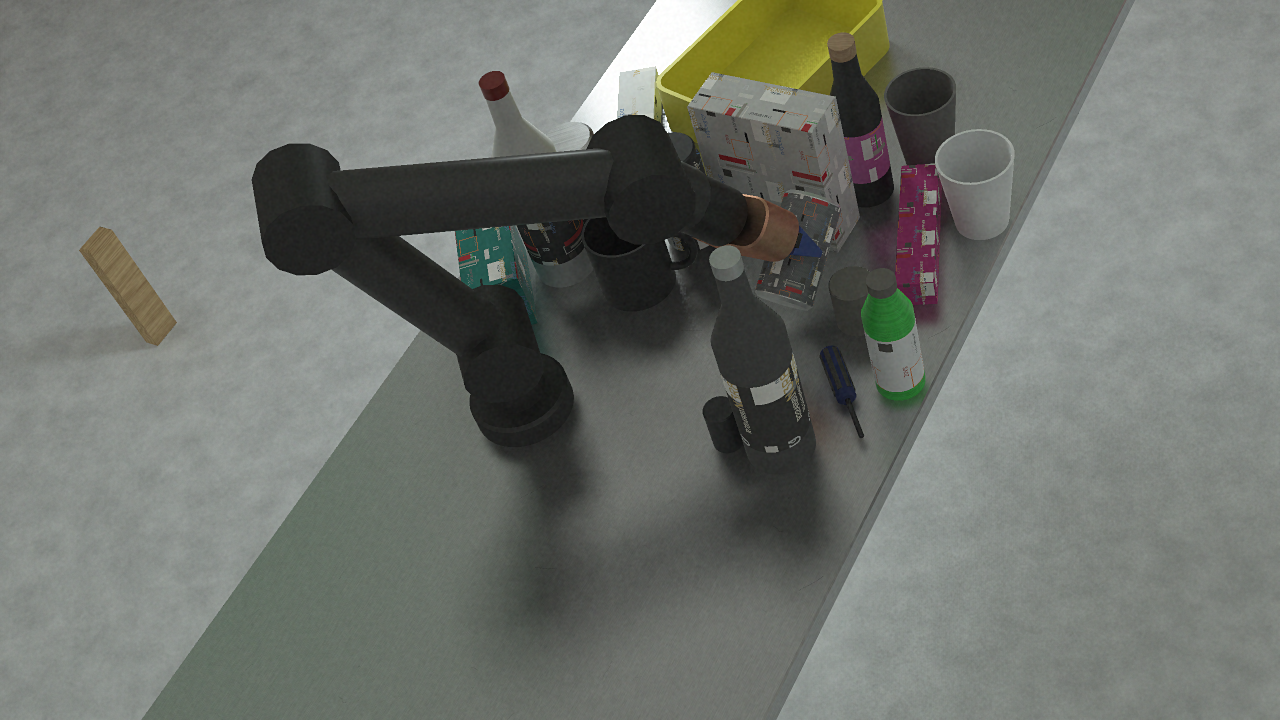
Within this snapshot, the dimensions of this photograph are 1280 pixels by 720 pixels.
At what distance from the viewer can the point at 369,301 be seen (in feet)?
10.95

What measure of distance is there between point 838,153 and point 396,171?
531mm

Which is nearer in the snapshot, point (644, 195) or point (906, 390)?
point (644, 195)

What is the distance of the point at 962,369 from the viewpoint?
2.86 meters

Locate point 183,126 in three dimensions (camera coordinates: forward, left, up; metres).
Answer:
(3.871, 1.081, 0.553)

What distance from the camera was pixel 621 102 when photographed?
6.957 ft

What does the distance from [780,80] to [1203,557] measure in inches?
40.87

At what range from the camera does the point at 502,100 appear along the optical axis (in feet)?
5.88

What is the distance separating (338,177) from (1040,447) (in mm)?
1530

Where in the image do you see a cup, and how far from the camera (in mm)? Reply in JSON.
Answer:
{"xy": [919, 101], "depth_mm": 1949}

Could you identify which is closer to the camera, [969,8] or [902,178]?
[902,178]

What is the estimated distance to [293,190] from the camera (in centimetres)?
154.3

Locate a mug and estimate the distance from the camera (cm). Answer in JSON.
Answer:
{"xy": [632, 270], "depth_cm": 187.9}

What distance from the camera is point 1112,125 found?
123.84 inches

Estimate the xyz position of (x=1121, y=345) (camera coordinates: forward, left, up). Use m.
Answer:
(2.813, -0.829, 0.025)

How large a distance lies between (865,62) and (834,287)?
0.42 metres

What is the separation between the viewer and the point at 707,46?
2.12 metres

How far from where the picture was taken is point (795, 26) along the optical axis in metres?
2.19

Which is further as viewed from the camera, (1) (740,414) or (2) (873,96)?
(2) (873,96)
